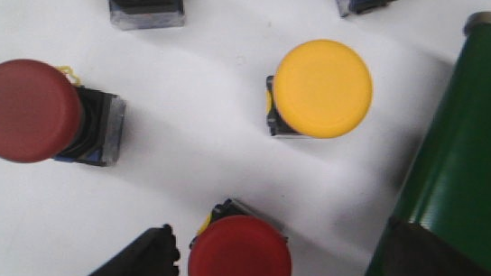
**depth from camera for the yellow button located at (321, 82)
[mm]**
The camera sees the yellow button located at (321, 82) at a depth of 168 millimetres.

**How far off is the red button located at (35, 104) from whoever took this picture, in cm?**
The z-distance from the camera to the red button located at (35, 104) is 16.0 centimetres.

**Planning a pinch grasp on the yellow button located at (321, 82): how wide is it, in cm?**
The width of the yellow button located at (321, 82) is 3.8 centimetres.

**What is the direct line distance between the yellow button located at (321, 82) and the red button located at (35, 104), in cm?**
Measured in 3D, the distance from the yellow button located at (321, 82) to the red button located at (35, 104) is 10.4 centimetres.

